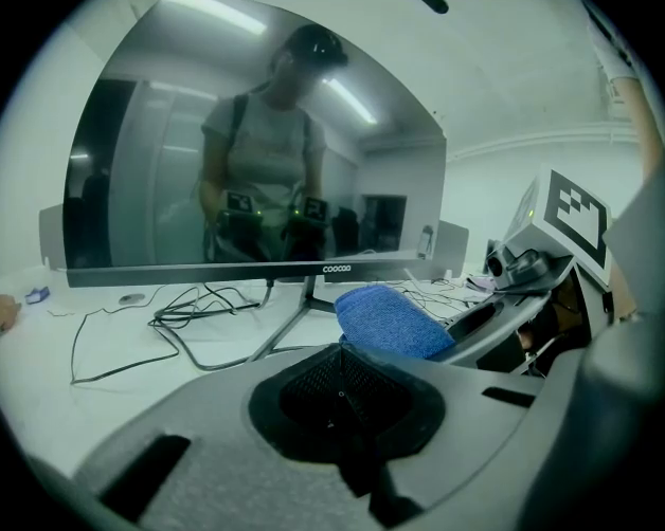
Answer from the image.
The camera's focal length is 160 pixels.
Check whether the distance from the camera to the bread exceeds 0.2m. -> I don't see the bread anywhere in the frame.
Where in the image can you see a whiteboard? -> I don't see any whiteboard in this image.
Locate the cloth with one point. -> 391,319
Find the depth of point 262,181. Report lengths in m. -> 0.139m
